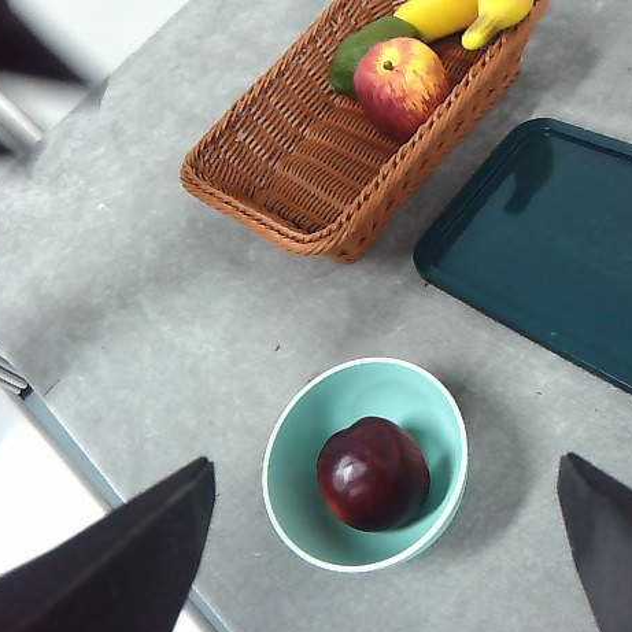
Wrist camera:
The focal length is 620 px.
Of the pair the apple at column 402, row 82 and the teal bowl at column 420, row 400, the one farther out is the apple.
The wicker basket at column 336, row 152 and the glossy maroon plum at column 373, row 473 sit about 0.327 metres from each other.
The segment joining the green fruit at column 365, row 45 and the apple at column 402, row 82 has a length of 0.067 metres.
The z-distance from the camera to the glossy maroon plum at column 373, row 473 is 0.312 metres.
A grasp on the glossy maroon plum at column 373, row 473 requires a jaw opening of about 0.060 metres.
